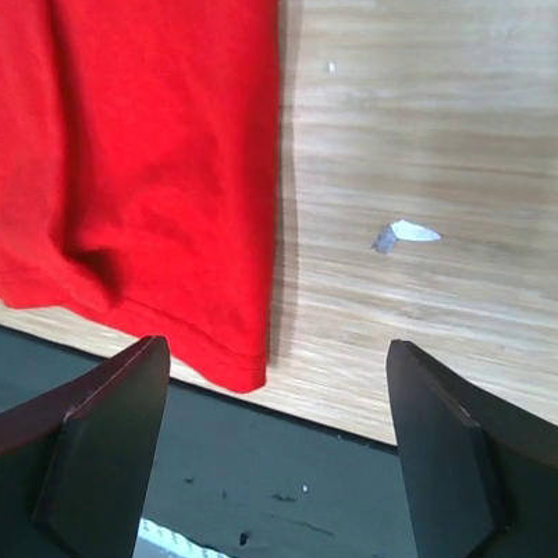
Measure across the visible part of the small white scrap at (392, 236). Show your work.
Actual size ≈ 1.9 cm
Edges: (373, 242), (426, 228)
Size in pixels = √((426 − 373)² + (242 − 228)²) = 55 px
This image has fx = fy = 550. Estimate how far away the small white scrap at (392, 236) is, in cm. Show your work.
Distance from the camera = focal length × actual size / size in pixels = 550 × 1.9 / 55 = 19.0 cm
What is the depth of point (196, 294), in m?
0.23
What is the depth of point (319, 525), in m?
0.26
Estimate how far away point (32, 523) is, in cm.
7.2
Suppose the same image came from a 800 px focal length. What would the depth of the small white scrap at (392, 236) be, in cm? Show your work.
Distance from the camera = focal length × actual size / size in pixels = 800 × 1.9 / 55 = 27.6 cm
